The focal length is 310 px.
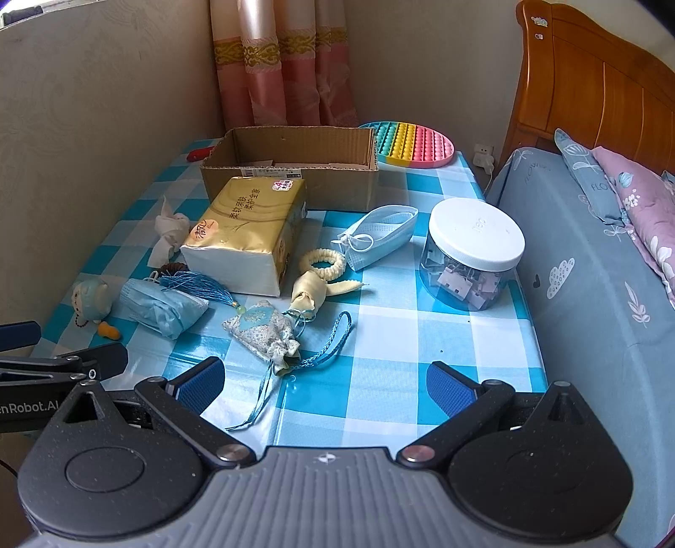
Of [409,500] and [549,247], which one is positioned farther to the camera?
[549,247]

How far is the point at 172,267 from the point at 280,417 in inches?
8.13

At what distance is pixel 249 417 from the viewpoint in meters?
0.223

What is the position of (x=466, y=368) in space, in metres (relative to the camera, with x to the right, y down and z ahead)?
(0.121, 0.069, 0.249)

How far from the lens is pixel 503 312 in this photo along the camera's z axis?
287mm

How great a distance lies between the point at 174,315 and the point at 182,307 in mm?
13

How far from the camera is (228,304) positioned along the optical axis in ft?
0.977

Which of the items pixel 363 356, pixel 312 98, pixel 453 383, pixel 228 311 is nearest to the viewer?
pixel 453 383

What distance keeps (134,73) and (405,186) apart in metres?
0.490

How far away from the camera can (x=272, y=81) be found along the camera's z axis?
545 mm

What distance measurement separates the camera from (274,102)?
1.916 feet

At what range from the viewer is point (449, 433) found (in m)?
0.062

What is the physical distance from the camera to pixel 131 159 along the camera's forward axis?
0.415 m

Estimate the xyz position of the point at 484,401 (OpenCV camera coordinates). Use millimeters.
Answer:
(43, 31, 75)

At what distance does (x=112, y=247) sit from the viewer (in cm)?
37.0

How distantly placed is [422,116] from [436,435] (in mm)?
1298

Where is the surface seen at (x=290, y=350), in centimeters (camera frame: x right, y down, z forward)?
(-3.0, 4.8, 24.6)

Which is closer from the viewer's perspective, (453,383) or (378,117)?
(453,383)

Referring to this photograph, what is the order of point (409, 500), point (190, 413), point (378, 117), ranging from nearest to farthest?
point (409, 500), point (190, 413), point (378, 117)

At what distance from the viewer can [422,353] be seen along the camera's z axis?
26.3 cm

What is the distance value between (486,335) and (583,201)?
77.5cm

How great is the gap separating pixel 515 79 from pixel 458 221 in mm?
1118

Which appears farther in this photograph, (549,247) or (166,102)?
(549,247)
